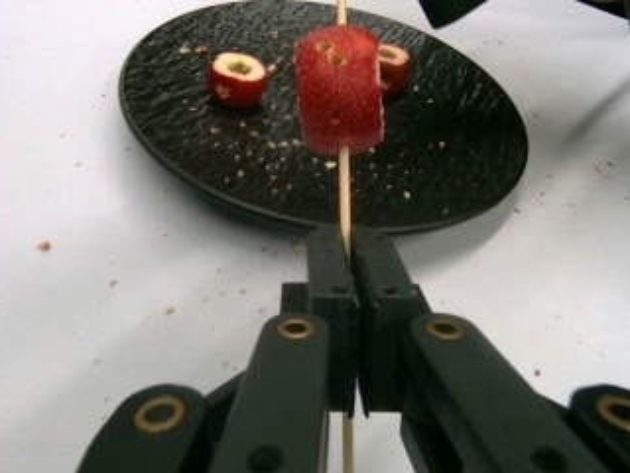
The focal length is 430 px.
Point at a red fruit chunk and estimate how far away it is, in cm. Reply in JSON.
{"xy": [337, 62], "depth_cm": 9.5}
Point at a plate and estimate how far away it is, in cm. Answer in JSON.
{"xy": [441, 172], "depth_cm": 20.3}
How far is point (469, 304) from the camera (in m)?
0.171
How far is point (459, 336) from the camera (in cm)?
6.9
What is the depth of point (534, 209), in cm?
21.6
